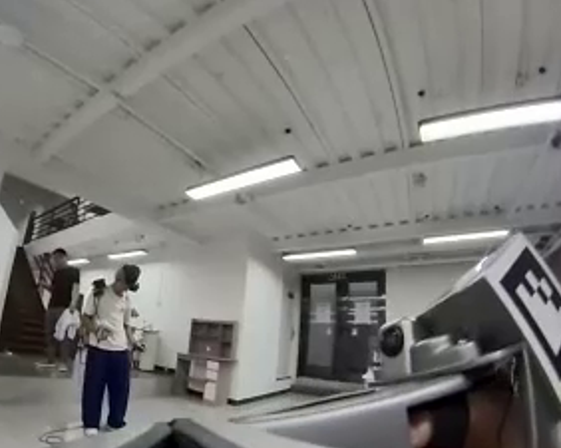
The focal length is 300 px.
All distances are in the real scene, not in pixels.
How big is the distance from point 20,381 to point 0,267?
74.38 inches

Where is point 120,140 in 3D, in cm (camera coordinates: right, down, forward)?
(-141.5, -83.6, 250.7)

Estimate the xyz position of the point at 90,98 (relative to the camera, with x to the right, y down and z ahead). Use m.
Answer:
(-1.380, -1.055, 1.974)

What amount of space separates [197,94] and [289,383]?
4783mm

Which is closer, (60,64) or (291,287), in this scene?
(60,64)

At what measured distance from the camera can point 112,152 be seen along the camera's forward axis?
266.2 cm

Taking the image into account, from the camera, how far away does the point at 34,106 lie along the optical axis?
1.878 metres

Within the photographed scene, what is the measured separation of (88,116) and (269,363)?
13.532 feet

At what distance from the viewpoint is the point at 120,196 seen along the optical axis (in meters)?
3.287

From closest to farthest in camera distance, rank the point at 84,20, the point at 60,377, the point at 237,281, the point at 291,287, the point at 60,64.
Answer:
the point at 84,20 < the point at 60,64 < the point at 60,377 < the point at 237,281 < the point at 291,287

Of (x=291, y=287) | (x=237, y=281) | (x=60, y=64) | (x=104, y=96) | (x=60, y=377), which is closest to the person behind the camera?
(x=60, y=64)

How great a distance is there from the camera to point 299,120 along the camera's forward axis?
8.317ft

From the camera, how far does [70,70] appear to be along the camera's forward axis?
1657 millimetres

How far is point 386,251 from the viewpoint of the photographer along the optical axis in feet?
15.986

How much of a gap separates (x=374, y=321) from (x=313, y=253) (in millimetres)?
1871

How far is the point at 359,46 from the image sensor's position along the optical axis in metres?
1.886

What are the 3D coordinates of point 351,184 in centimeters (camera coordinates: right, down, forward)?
(76.7, -43.0, 348.5)

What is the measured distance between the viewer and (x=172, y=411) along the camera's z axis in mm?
2674

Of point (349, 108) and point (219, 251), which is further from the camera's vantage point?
point (219, 251)

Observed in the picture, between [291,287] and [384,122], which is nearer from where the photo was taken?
[384,122]

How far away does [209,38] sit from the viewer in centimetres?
158.0

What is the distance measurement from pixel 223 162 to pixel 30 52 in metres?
1.968

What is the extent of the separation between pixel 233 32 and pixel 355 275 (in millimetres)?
4747
